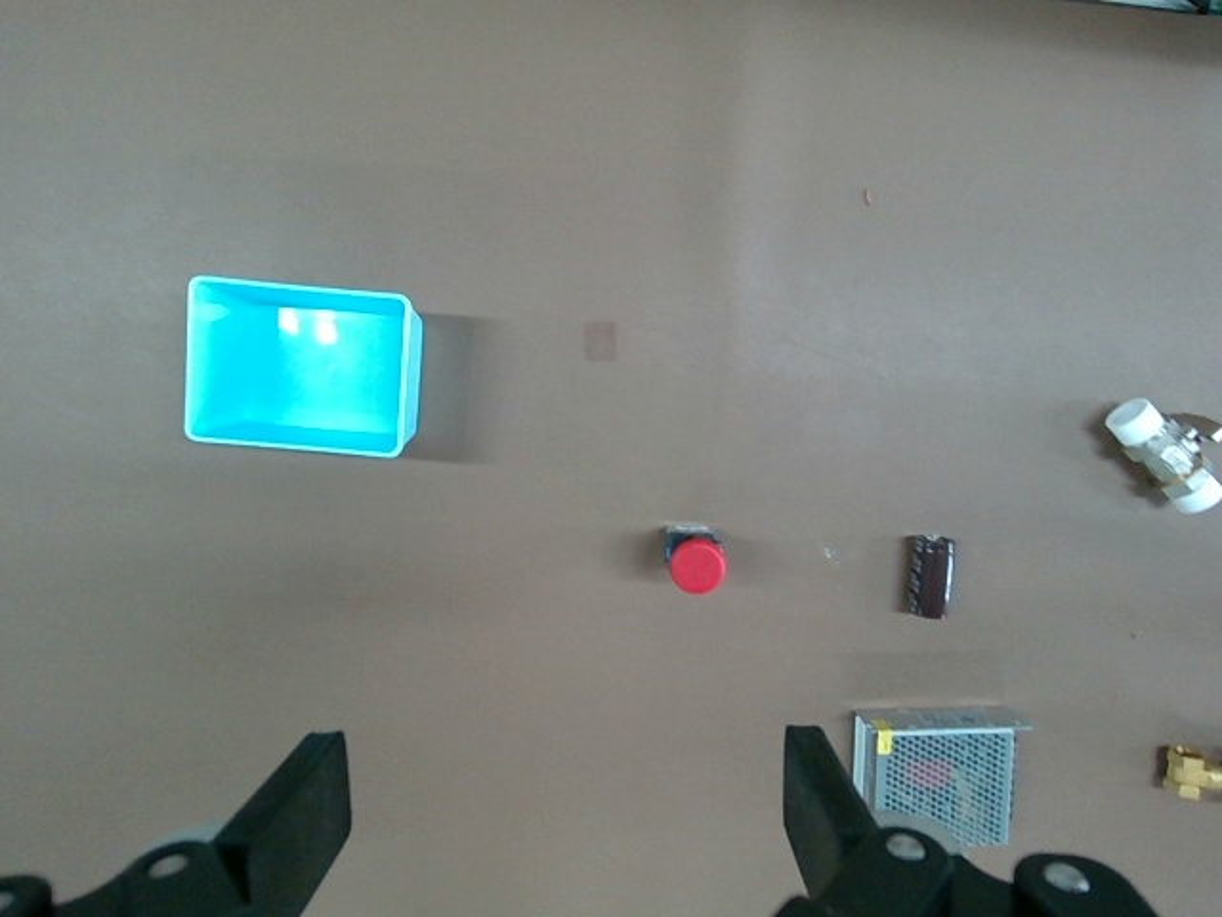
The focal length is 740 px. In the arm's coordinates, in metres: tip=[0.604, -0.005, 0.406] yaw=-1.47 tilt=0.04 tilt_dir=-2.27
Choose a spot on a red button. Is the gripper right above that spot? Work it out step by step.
Red button: at (697, 562)
Spot straight below the gripper: (588, 484)
Gap right in the picture ≈ 0.074 m
Gap up in the picture ≈ -0.045 m
Picture right, in the arm's axes = (cos(yaw), sin(yaw)) = (cos(-1.47), sin(-1.47)) = (0.101, -0.995)
Picture up, in the arm's axes = (-sin(yaw), cos(yaw)) = (0.995, 0.101)
Move = gap right × picture right + gap up × picture up = 0.074 × (0.101, -0.995) + (-0.045) × (0.995, 0.101) = (-0.037, -0.078) m
Target = tip + move = (0.604, -0.005) + (-0.037, -0.078) = (0.567, -0.083) m
Length of the move = √((-0.037)² + (-0.078)²) = 0.086 m
Lined up (within 0.02 m)? 0.086 ≥ 0.02, so no
